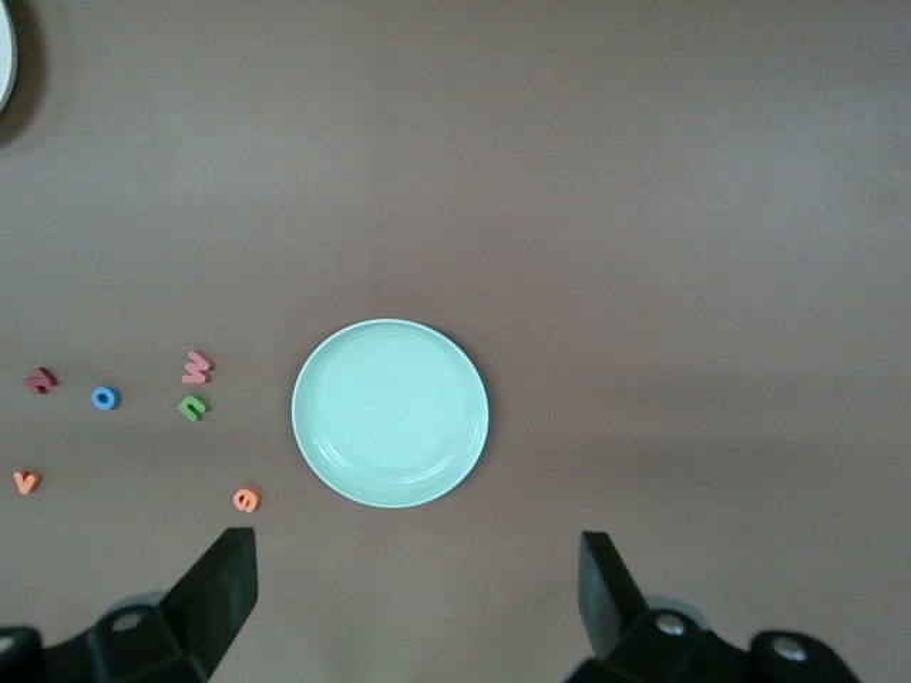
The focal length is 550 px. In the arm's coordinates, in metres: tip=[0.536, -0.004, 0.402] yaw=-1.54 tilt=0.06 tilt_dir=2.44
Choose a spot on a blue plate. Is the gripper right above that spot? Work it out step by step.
Blue plate: at (390, 413)
Going straight down, the gripper lands at: (459, 339)
Gap right in the image ≈ -0.073 m
Gap up in the image ≈ -0.077 m
Image right, in the arm's axes = (cos(yaw), sin(yaw)) = (cos(-1.54), sin(-1.54)) = (0.031, -1.000)
Image up, in the arm's axes = (-sin(yaw), cos(yaw)) = (1.000, 0.031)
Move = gap right × image right + gap up × image up = -0.073 × (0.031, -1.000) + (-0.077) × (1.000, 0.031) = (-0.079, 0.071) m
Goal = tip + move = (0.536, -0.004) + (-0.079, 0.071) = (0.457, 0.067) m
Length of the move = √((-0.079)² + 0.071²) = 0.106 m
Lined up (within 0.02 m)? 0.106 ≥ 0.02, so no
